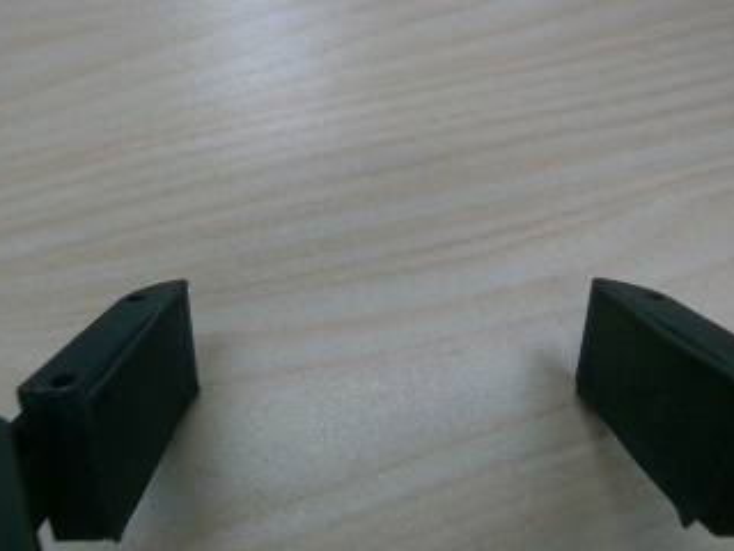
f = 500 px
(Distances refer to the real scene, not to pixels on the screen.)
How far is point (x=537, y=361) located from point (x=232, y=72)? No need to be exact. Roughly 5 inches in a straight line.
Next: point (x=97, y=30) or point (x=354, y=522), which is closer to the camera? Point (x=354, y=522) is the nearer one.
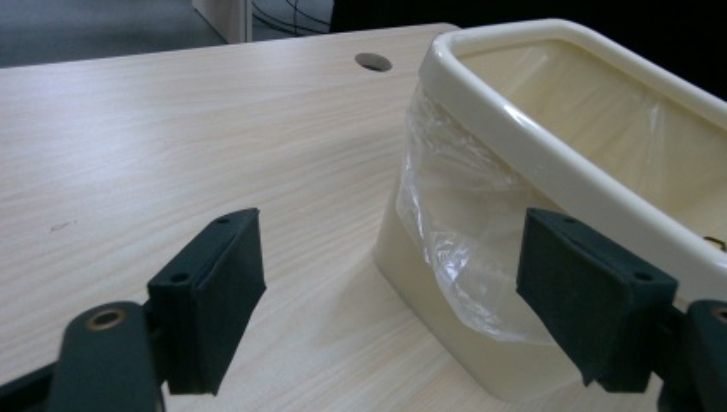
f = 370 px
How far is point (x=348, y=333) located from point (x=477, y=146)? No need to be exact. Roughly 5 inches in a straight line.
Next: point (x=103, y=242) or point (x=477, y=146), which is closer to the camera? Point (x=477, y=146) is the nearer one.
